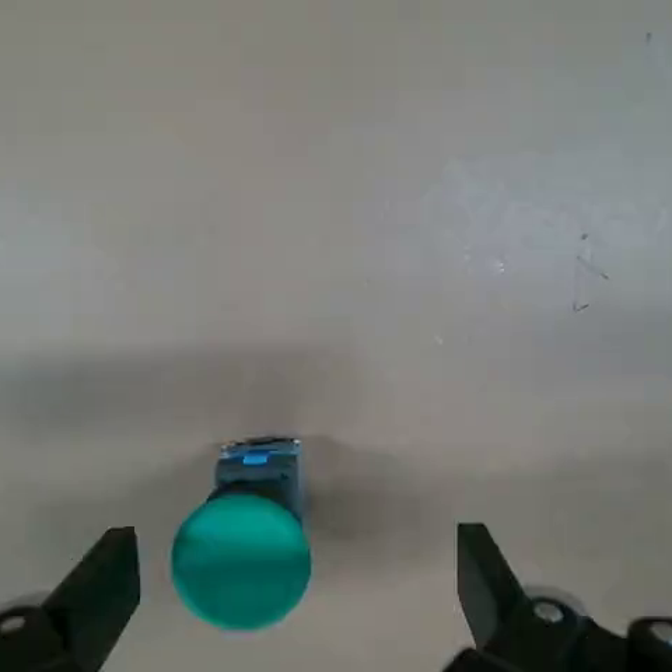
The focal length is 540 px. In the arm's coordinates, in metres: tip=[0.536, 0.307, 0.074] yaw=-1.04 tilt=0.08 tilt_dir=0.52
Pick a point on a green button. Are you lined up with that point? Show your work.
Green button: pixel (241, 552)
Spot straight below the gripper: (302, 528)
Offset right in the picture ≈ -0.017 m
Offset up in the picture ≈ -0.005 m
Picture right, in the arm's axes = (cos(yaw), sin(yaw)) = (cos(-1.04), sin(-1.04)) = (0.506, -0.862)
Picture up, in the arm's axes = (-sin(yaw), cos(yaw)) = (0.862, 0.506)
Move = offset right · picture right + offset up · picture up = -0.017 · (0.506, -0.862) + (-0.005) · (0.862, 0.506) = (-0.013, 0.012) m
Goal = tip + move = (0.536, 0.307) + (-0.013, 0.012) = (0.523, 0.319) m
Distance to move = √((-0.013)² + 0.012²) = 0.018 m
Lined up (within 0.02 m)? 0.018 < 0.02, so yes
